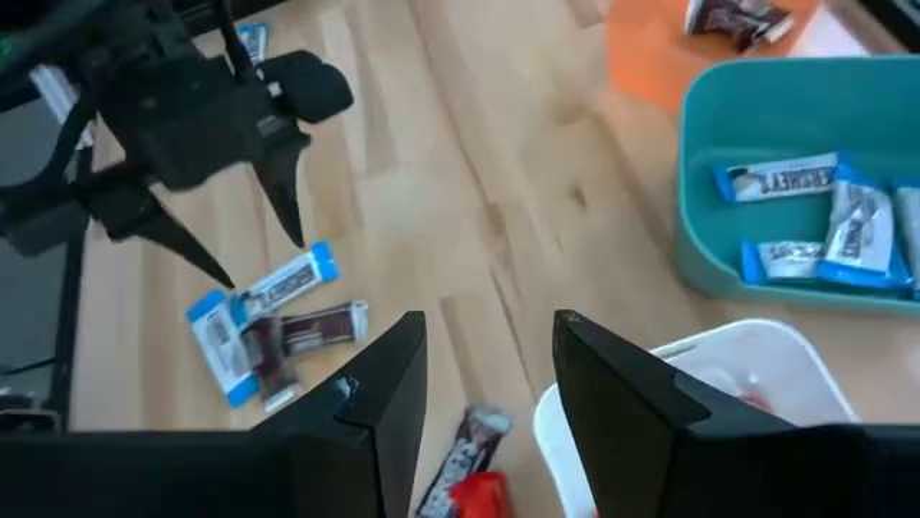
In the plane perpendicular to the gripper's axis, the tool must move to align with the white bin located at (716,354) by fourteen centimetres right and nine centimetres down.
Ignoring sideways offset, the white bin located at (716,354) is ahead of the fingertips along the gripper's axis by thirteen centimetres.
Projected onto the approach axis, the distance from the fingertips to the dark brown candy bar located at (483,429) comes to fifteen centimetres.
